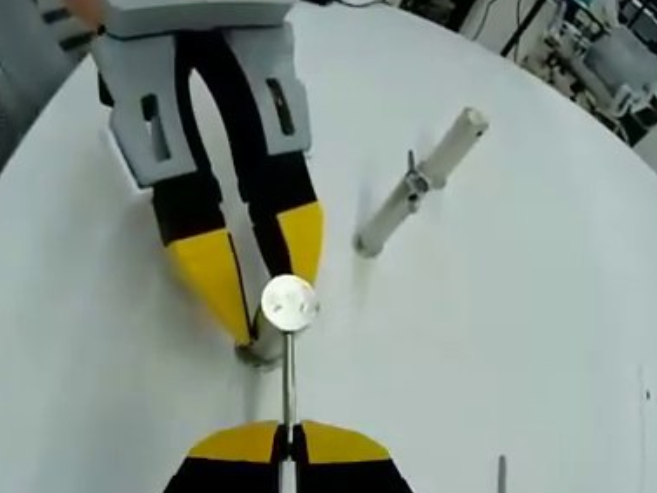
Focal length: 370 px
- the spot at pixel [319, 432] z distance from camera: 10.4 cm
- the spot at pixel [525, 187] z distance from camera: 31.3 cm
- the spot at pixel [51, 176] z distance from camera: 17.4 cm
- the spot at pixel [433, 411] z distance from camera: 18.4 cm
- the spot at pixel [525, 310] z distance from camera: 24.1 cm
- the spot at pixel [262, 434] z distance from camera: 9.9 cm
